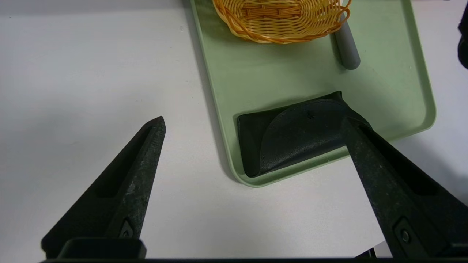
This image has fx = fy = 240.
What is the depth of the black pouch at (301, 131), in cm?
27.4
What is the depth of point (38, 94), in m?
0.223
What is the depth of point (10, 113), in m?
0.215
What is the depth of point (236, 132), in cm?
28.0
